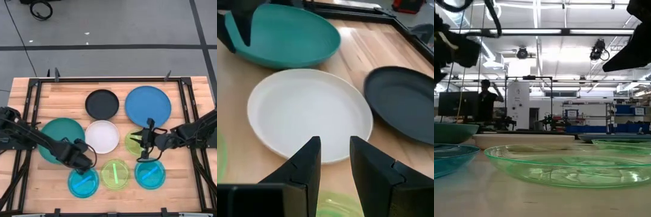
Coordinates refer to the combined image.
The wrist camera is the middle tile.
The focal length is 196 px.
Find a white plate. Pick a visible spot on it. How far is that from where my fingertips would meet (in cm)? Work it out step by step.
Where the fingertips would meet: pixel (337, 142), depth ≈ 10.9 cm
White plate: pixel (308, 111), depth ≈ 31.4 cm
Ahead = object depth - fingertip depth = 31.4 - 10.9 = 20.5 cm
Right of the fingertips ≈ -2.8 cm
Down from the fingertips ≈ -1.5 cm
Distance = √(ahead² + right² + down²) = √(20.5² + (-2.8)² + (-1.5)²) = 20.7 cm
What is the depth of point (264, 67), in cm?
37.0
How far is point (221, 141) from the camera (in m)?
0.249
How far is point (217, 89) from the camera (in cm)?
30.9
